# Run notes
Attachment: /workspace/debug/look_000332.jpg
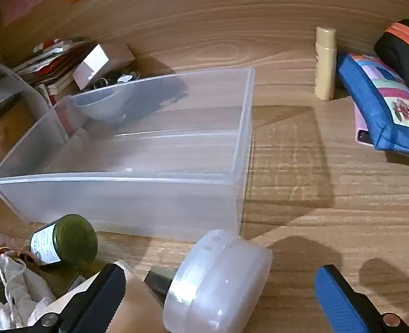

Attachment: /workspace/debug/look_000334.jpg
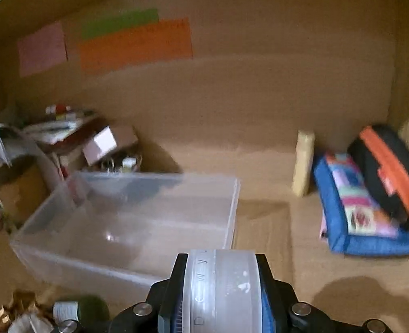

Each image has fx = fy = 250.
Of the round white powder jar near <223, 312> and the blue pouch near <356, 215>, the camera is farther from the blue pouch.
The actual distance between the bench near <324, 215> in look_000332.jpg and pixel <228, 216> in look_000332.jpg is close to 9 cm.
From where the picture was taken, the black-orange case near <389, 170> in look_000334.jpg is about 23 cm away.
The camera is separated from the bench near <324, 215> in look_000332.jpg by 18 cm.
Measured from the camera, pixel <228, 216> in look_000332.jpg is 15 cm away.
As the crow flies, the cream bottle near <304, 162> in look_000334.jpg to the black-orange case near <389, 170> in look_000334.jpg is 13 cm.
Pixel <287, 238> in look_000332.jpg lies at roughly 17 cm from the camera.
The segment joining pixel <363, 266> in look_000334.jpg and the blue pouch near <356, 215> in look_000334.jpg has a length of 7 cm.
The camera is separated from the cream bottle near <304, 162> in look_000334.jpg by 35 cm.
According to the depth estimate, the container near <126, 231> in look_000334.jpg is 34 cm from the camera.
